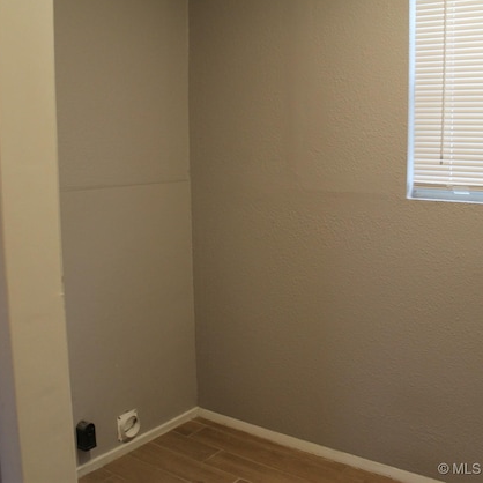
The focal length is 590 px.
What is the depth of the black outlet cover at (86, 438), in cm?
248.4
